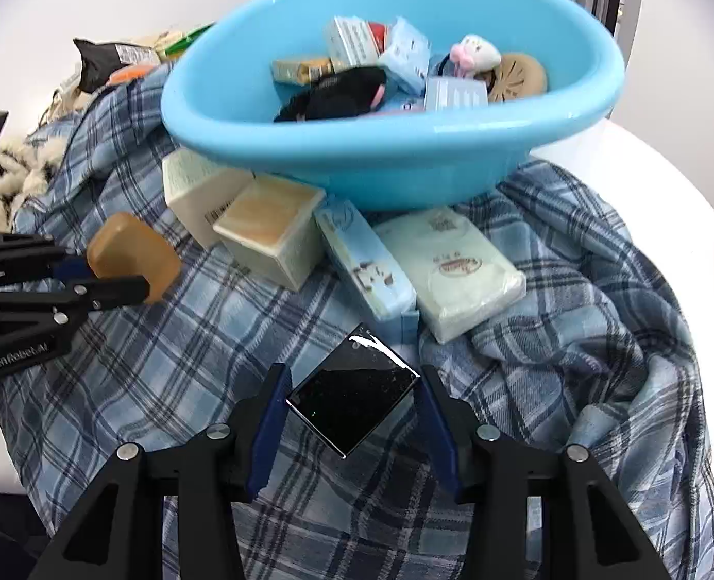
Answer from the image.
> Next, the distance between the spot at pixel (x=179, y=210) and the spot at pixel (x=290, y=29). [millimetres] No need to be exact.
roughly 210mm
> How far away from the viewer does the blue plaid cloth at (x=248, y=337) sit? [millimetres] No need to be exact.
roughly 174mm
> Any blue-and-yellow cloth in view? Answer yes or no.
no
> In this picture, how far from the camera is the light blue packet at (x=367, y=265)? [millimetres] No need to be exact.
roughly 147mm
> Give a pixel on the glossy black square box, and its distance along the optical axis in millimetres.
(x=351, y=399), 109mm
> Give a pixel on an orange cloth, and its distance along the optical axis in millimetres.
not in the image
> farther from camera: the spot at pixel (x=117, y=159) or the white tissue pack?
the spot at pixel (x=117, y=159)
